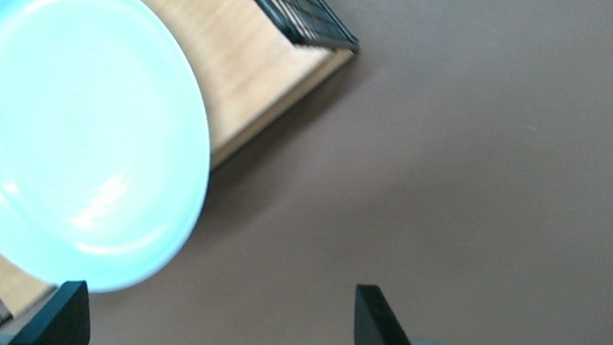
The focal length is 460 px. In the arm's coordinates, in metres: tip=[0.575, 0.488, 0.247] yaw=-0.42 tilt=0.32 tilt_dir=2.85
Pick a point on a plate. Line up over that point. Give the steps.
Plate: at (72, 128)
Going straight down, the gripper lands at: (330, 153)
Offset right in the image ≈ -0.151 m
Offset up in the image ≈ 0.040 m
Image right, in the arm's axes = (cos(yaw), sin(yaw)) = (cos(-0.42), sin(-0.42)) = (0.913, -0.408)
Image up, in the arm's axes = (-sin(yaw), cos(yaw)) = (0.408, 0.913)
Move = offset right × image right + offset up × image up = -0.151 × (0.913, -0.408) + 0.040 × (0.408, 0.913) = (-0.122, 0.098) m
Target = tip + move = (0.575, 0.488) + (-0.122, 0.098) = (0.453, 0.586) m
Distance to move = √((-0.122)² + 0.098²) = 0.156 m
Lined up before moving (within 0.02 m)? 0.156 ≥ 0.02, so no
